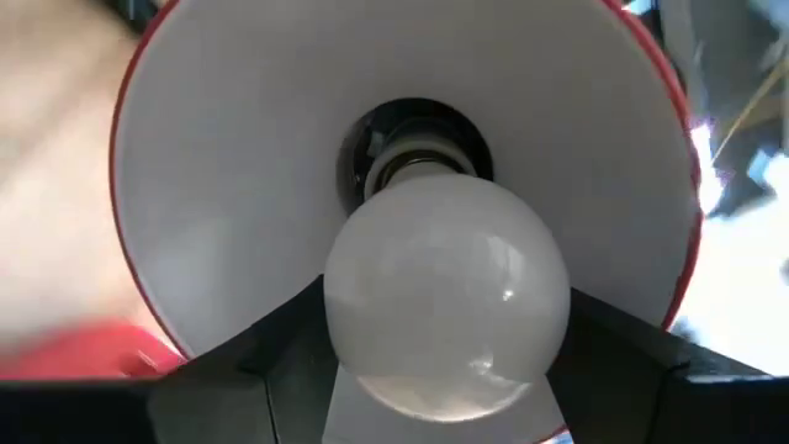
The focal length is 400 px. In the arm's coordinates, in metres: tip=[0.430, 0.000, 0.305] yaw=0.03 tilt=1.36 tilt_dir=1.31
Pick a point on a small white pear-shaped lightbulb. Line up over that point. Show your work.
Small white pear-shaped lightbulb: pixel (445, 278)
Spot straight below the gripper: (439, 291)
Gap right in the image ≈ -0.029 m
Gap up in the image ≈ -0.024 m, ignoring height (the point only appears above the landing spot because of the viewpoint)
Image right, in the arm's axes = (cos(yaw), sin(yaw)) = (cos(0.03), sin(0.03)) = (1.000, 0.030)
Image up, in the arm's axes = (-sin(yaw), cos(yaw)) = (-0.030, 1.000)
Move = gap right × image right + gap up × image up = -0.029 × (1.000, 0.030) + (-0.024) × (-0.030, 1.000) = (-0.028, -0.025) m
Target = tip + move = (0.430, 0.000) + (-0.028, -0.025) = (0.402, -0.025) m
Length of the move = √((-0.028)² + (-0.025)²) = 0.038 m
Lined up already (within 0.02 m)? 0.038 ≥ 0.02, so no
